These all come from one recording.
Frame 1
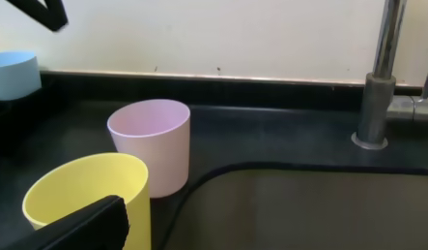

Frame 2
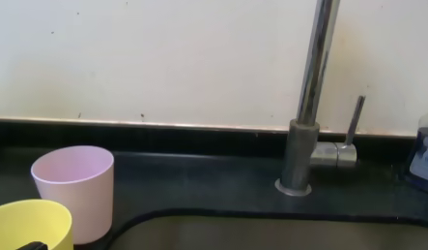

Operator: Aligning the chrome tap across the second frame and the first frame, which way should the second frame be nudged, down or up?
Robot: up
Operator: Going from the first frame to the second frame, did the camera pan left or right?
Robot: right
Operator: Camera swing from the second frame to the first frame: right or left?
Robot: left
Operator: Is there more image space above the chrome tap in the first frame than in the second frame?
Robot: no
